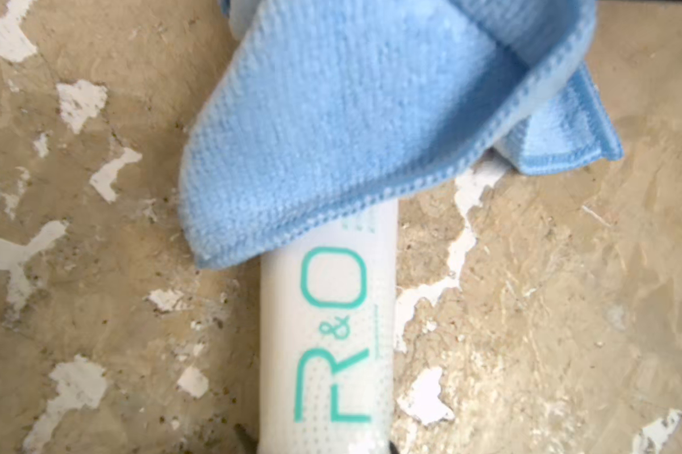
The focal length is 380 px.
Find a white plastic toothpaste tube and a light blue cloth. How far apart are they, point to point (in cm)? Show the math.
White plastic toothpaste tube: at (327, 277), depth ~ 8.2 cm
Light blue cloth: at (414, 26), depth ~ 7.1 cm
Offset across the image ~ 4.7 cm
Depth offset = 8.2 - 7.1 = 1.1 cm
Total distance = sqrt(offset across the image**2 + depth offset**2) = sqrt(4.7**2 + 1.1**2) = 4.8 cm
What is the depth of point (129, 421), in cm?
9.6
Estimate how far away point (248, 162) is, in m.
0.081
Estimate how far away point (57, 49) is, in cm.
11.3
